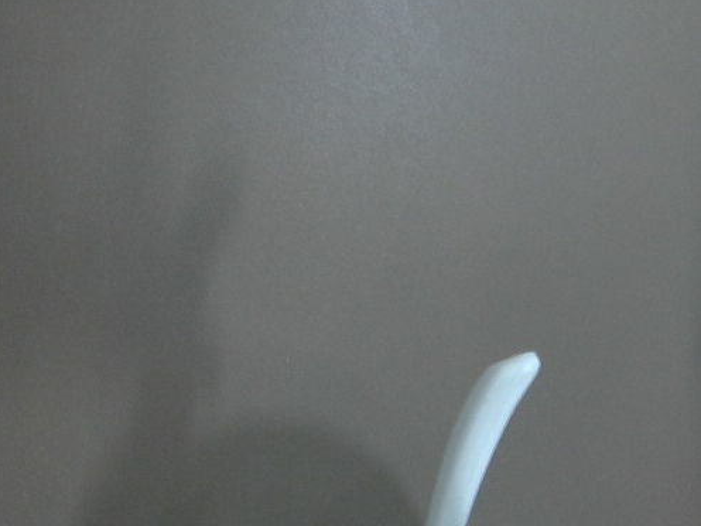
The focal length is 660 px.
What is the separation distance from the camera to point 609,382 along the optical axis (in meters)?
0.305

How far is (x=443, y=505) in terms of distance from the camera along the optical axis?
159 mm

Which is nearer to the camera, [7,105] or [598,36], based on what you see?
[7,105]

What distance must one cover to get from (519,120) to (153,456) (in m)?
0.211

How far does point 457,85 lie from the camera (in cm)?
29.4

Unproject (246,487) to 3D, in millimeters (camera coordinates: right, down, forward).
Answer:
(-38, 82, 241)

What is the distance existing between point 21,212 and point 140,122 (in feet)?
0.169

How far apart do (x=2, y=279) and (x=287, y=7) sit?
5.87 inches

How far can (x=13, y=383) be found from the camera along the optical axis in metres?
0.219

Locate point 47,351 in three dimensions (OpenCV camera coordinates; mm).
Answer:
(-101, 30, 224)

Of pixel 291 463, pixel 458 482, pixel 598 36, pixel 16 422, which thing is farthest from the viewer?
pixel 598 36

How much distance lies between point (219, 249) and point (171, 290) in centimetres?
2.3

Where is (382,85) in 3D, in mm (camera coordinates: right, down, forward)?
(14, -76, 281)

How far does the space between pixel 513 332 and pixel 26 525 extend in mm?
200

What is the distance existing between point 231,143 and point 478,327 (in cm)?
12.9

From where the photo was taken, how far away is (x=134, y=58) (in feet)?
0.806

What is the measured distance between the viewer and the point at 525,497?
282 millimetres

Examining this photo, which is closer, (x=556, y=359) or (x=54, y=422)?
(x=54, y=422)

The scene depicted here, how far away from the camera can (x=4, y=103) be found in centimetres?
22.9

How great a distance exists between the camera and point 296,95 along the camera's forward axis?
10.48 inches

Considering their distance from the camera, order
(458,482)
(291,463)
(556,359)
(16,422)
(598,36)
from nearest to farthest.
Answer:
(458,482) → (16,422) → (291,463) → (556,359) → (598,36)

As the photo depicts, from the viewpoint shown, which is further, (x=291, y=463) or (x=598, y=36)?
(x=598, y=36)

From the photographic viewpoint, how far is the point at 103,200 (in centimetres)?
23.6
